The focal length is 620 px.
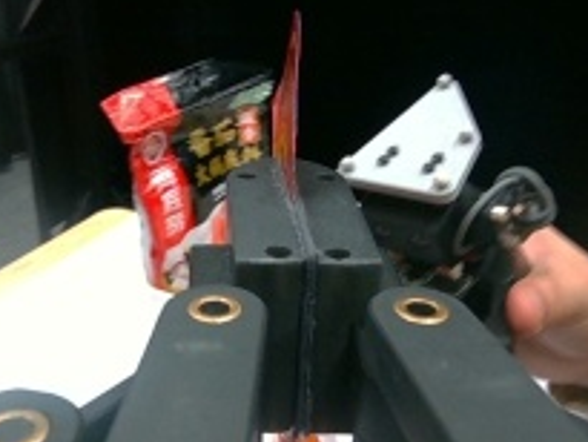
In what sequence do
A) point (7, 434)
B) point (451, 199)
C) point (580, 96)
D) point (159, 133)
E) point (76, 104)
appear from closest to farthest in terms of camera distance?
point (7, 434)
point (451, 199)
point (159, 133)
point (580, 96)
point (76, 104)

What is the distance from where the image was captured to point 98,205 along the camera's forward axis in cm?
167.0

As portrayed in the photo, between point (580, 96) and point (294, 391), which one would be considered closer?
point (294, 391)

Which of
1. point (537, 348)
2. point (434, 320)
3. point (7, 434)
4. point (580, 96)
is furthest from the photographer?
point (580, 96)

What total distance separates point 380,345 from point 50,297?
22.28 inches

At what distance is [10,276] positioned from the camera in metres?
0.61

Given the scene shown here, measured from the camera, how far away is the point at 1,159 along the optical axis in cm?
260.9

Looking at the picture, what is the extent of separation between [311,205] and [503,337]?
18.9 cm

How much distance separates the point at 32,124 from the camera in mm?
1528

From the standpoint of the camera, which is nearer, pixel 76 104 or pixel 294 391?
pixel 294 391

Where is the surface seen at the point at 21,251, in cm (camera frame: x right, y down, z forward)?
(-91.0, 10.0, 200.3)

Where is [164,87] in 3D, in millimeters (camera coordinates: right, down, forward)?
(-97, -99, 462)

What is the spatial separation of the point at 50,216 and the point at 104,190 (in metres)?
0.16

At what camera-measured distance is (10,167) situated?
267.1 cm

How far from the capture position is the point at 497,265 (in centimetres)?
27.3

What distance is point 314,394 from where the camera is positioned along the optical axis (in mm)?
92

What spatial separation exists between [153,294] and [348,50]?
68.1cm

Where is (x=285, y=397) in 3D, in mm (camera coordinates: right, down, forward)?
(-1, 26, 93)

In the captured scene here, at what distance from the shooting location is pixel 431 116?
276mm

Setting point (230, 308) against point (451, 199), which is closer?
point (230, 308)

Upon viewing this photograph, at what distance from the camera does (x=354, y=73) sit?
112.0cm

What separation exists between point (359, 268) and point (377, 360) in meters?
0.01

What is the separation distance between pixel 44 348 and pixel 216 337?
49.0 cm
